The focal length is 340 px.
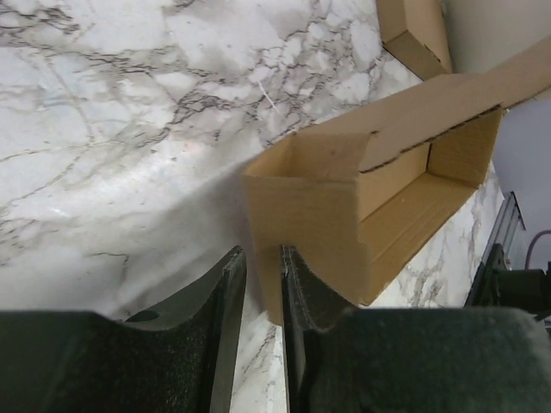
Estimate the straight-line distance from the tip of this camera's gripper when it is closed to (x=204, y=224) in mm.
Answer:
42

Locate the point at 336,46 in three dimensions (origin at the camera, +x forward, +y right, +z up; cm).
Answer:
(30.4, 5.2, 15.0)

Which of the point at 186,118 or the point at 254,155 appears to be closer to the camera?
the point at 186,118

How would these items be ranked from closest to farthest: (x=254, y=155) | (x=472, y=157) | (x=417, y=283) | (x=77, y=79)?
(x=77, y=79)
(x=254, y=155)
(x=472, y=157)
(x=417, y=283)

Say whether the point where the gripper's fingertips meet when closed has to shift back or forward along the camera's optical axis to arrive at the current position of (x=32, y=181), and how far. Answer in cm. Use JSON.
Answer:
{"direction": "back", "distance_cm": 2.4}

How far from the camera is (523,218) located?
71.4cm

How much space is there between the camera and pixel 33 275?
121 mm

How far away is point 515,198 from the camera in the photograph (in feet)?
2.351

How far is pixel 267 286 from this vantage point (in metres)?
0.175

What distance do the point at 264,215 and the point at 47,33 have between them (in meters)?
0.118

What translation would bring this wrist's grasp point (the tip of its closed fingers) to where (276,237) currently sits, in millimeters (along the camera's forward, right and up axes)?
(5, 6, 6)

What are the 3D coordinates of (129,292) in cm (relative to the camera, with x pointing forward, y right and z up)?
(14.3, -6.4, -3.5)

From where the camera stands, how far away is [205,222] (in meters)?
0.176

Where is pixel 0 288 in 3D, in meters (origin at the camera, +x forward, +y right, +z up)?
(0.114, -0.095, -0.026)

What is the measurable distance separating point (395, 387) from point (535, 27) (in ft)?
1.714

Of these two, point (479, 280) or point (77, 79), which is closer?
point (77, 79)

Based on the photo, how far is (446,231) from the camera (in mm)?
417

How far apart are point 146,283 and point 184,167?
0.060 m

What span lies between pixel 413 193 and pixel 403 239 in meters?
0.073

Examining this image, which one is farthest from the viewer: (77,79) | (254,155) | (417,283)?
(417,283)

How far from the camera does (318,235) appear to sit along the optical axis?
0.144 metres

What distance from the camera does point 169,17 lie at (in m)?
0.182

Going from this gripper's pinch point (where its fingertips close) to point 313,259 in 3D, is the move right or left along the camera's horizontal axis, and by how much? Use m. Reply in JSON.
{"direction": "right", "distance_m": 0.023}

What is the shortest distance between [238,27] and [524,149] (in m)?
0.674

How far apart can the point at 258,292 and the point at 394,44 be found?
32.8 cm

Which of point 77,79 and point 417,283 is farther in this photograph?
point 417,283

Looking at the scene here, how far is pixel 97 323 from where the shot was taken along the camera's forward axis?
36 millimetres
